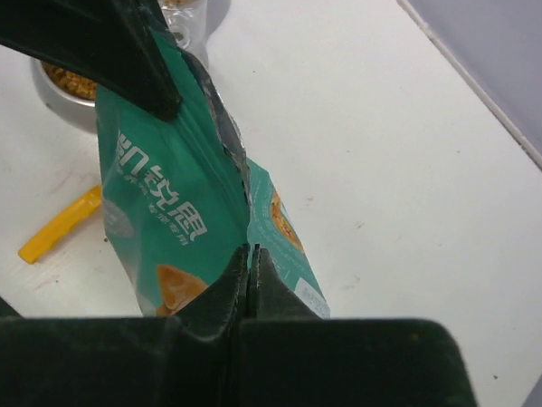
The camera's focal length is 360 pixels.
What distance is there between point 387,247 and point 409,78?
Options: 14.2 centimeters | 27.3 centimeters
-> 27.3 centimeters
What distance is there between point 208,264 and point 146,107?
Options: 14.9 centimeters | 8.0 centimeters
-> 8.0 centimeters
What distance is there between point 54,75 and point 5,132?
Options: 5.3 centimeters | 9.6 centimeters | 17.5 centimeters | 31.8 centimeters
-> 9.6 centimeters
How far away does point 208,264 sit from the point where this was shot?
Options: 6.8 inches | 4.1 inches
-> 6.8 inches
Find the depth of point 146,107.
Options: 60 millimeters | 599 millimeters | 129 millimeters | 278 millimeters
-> 129 millimeters
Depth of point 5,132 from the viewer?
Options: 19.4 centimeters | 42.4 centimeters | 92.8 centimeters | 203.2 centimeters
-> 42.4 centimeters
